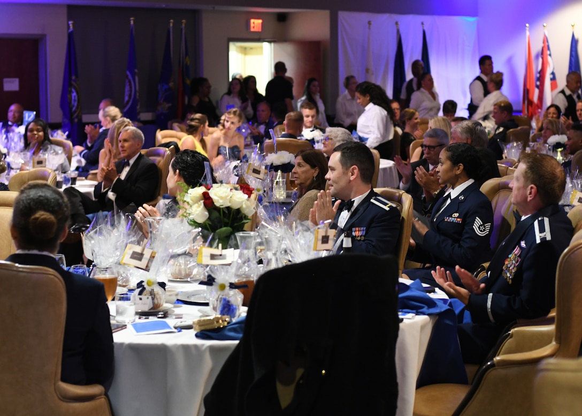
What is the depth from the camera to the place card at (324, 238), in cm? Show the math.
Edges: (323, 226), (323, 250)
Actual size across the view: about 9.0 cm
Size in pixels = 250 - 226 = 24 px
Focal length: about 740 px
Depth = focal length * actual size / size in pixels = 740 * 9.0 / 24 = 277.5 cm
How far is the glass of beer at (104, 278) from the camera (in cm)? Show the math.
Edges: (93, 267), (114, 295)
Actual size across the view: about 13.0 cm
Size in pixels = sqrt((114 - 93)^2 + (295 - 267)^2) = 35 px
Depth = focal length * actual size / size in pixels = 740 * 13.0 / 35 = 274.9 cm
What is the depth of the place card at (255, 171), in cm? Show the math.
Edges: (247, 168), (266, 175)
Actual size across the view: about 12.5 cm
Size in pixels = sqrt((266 - 247)^2 + (175 - 168)^2) = 20 px
Depth = focal length * actual size / size in pixels = 740 * 12.5 / 20 = 462.5 cm
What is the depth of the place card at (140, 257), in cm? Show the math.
Edges: (123, 253), (153, 261)
Actual size across the view: about 11.3 cm
Size in pixels = sqrt((153 - 123)^2 + (261 - 253)^2) = 31 px
Depth = focal length * actual size / size in pixels = 740 * 11.3 / 31 = 269.7 cm
